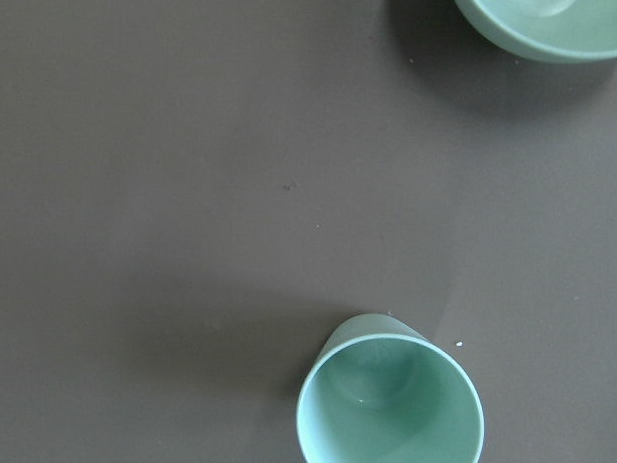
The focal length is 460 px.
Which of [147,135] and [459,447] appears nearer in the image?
[459,447]

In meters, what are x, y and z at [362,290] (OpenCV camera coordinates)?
(0.032, 0.035, 0.272)

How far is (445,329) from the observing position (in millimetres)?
271

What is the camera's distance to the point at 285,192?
0.27 m

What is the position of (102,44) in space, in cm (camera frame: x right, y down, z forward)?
(-12.3, -11.2, 27.4)

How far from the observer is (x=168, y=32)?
0.892 ft

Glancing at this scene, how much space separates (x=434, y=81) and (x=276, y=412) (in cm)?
21.6

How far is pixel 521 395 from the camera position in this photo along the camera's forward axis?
270 mm

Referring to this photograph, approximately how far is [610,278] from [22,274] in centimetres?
34.9

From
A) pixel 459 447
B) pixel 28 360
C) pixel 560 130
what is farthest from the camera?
pixel 28 360

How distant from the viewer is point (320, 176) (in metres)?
0.27

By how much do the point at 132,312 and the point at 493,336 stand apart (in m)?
0.21

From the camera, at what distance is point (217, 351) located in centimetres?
27.8

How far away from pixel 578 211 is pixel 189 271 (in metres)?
0.23

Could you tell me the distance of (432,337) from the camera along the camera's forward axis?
271 mm

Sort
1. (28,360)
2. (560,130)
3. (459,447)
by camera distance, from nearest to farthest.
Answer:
(459,447) < (560,130) < (28,360)

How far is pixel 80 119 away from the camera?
0.908 feet

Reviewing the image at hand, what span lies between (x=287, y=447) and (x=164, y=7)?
272 millimetres

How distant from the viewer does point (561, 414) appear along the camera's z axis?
26.9 centimetres

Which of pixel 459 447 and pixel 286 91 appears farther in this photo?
pixel 286 91

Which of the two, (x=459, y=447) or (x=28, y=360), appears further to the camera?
(x=28, y=360)

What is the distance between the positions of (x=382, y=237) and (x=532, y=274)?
8.8 cm

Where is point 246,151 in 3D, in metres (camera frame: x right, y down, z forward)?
(-0.037, -0.047, 0.272)
